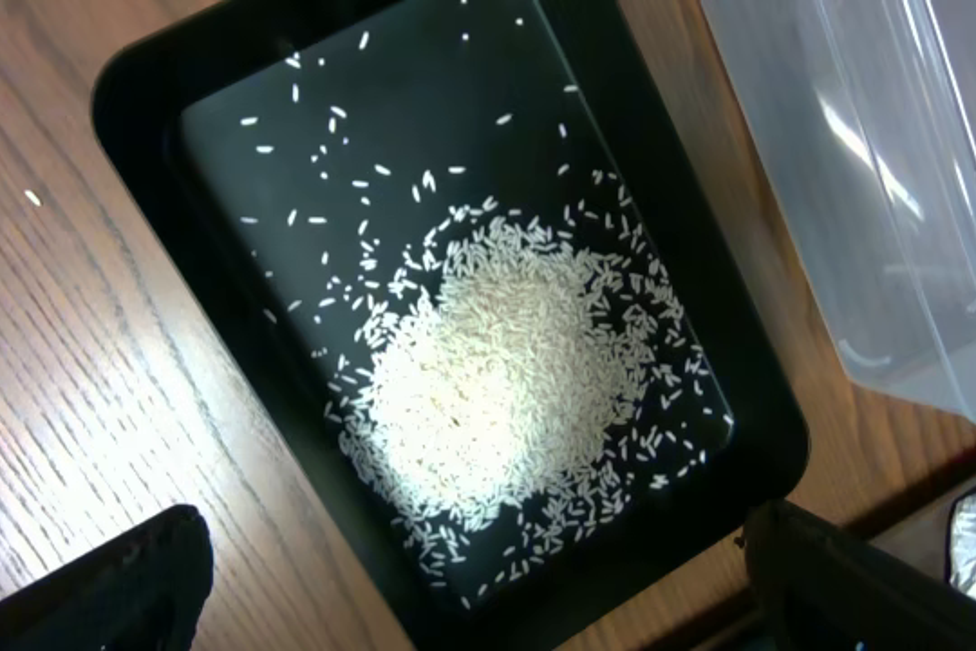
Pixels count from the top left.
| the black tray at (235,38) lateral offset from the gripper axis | 0.09 meters left. |
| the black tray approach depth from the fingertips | 0.16 meters. |
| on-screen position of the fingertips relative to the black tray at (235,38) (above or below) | Below. |
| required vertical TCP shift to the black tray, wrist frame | 0.07 meters up. |
